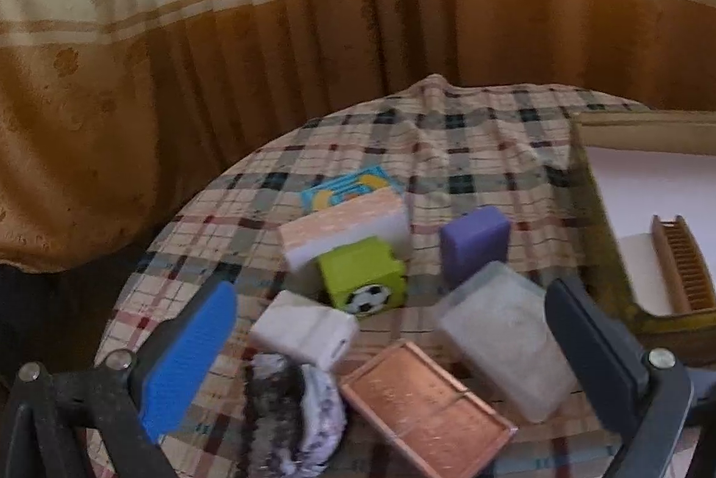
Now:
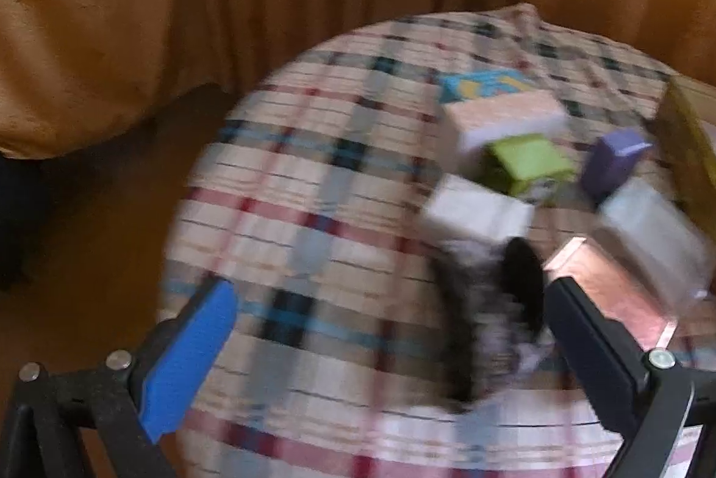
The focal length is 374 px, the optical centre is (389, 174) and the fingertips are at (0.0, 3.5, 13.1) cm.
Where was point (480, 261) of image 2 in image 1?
[273, 374]
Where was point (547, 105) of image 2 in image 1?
[383, 205]
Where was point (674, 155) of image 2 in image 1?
[590, 208]
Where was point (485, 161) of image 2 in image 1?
[318, 274]
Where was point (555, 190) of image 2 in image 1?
[389, 292]
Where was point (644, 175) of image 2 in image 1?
[538, 246]
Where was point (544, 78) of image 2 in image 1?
[438, 156]
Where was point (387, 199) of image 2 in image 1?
[244, 315]
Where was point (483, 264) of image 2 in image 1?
[275, 377]
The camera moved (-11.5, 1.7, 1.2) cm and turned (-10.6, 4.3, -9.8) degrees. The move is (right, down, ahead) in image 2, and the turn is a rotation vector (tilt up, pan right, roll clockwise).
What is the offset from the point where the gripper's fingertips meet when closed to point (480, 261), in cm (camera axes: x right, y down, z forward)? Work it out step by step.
In image 1: (273, 374)
Lens distortion: too large to triangulate
Depth by eye ≈ 14.5 cm
Right of the camera ≈ 3.7 cm
Down from the camera ≈ 3.5 cm
From the fingertips = (right, down, depth) - fingertips = (3.7, 3.5, 14.5) - (0.0, 3.5, 13.1) = (3.7, 0.0, 1.4) cm
Between the fingers? maybe
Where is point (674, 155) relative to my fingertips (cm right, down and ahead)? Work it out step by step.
In image 1: (590, 208)
Lens distortion: too large to triangulate
Depth by eye ≈ 23.2 cm
Right of the camera ≈ 22.5 cm
Down from the camera ≈ -1.5 cm
From the fingertips = (right, down, depth) - fingertips = (22.5, -1.5, 23.2) - (0.0, 3.5, 13.1) = (22.5, -5.0, 10.1) cm
Between the fingers? no
